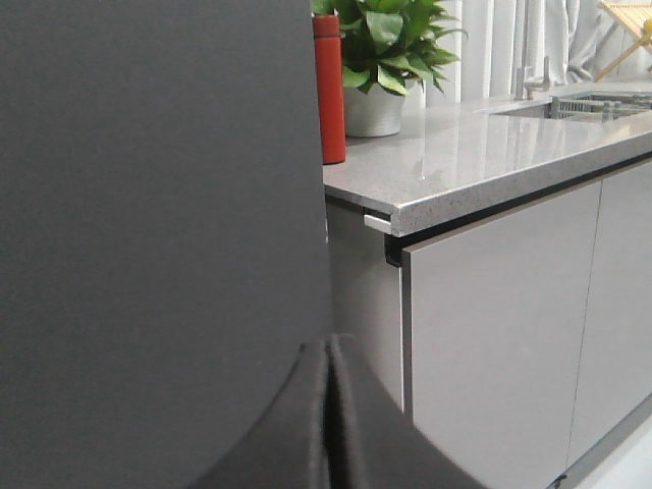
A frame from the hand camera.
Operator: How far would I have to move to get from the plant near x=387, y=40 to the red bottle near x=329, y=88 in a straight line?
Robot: 19.8 centimeters.
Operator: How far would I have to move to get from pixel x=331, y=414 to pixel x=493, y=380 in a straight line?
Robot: 89.1 centimeters.
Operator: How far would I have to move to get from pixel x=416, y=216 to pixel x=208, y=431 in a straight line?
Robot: 37.7 centimeters.
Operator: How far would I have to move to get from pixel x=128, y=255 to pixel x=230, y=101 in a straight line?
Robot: 15.9 centimeters.
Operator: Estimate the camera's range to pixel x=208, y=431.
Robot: 50.5 centimeters.
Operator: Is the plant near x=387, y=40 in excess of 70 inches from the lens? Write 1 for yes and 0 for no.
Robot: 0
